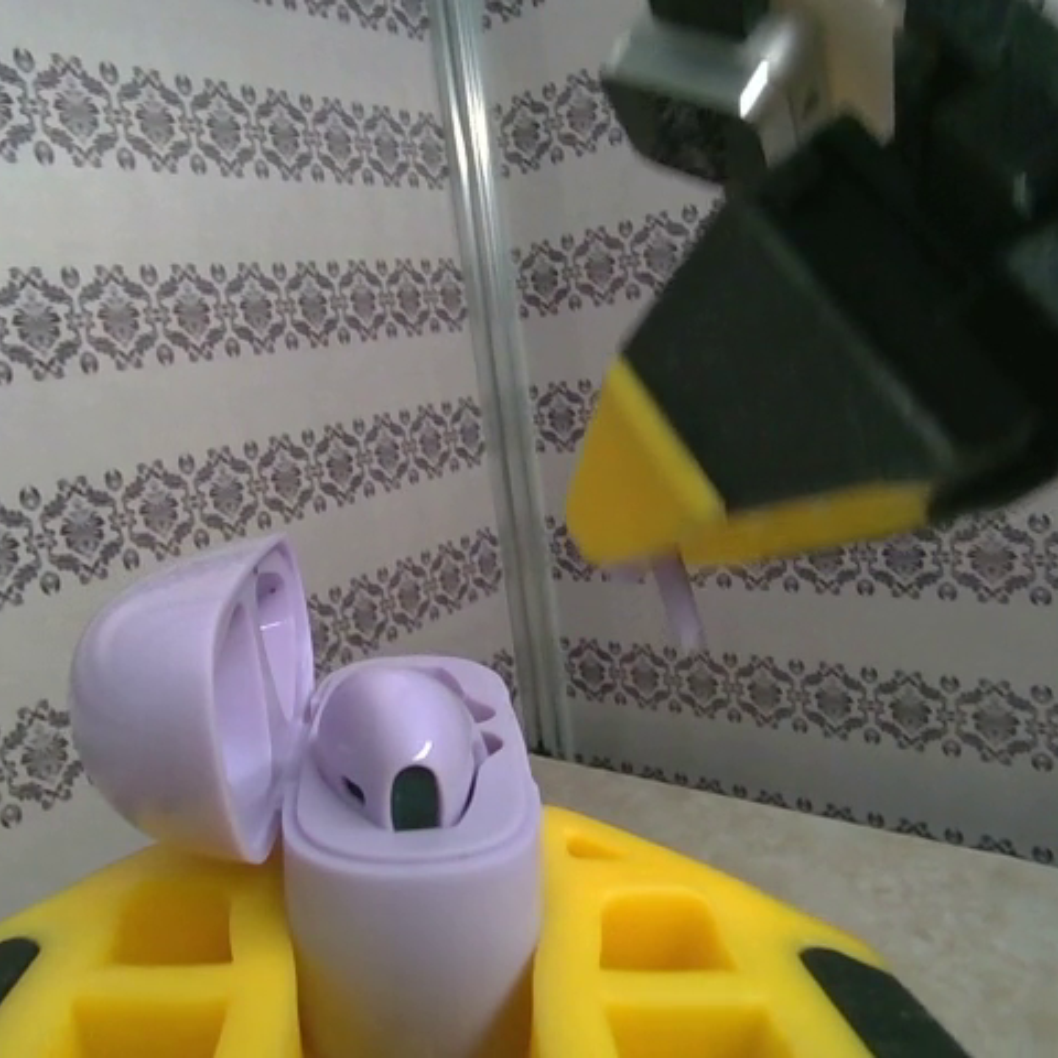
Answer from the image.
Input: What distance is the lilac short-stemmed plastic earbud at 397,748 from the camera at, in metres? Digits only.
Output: 0.063
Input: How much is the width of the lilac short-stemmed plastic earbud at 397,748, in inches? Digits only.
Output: 0.5
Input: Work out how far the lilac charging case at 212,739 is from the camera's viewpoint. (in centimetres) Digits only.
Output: 6.1
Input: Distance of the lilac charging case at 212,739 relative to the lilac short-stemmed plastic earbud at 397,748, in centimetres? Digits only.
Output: 1.3
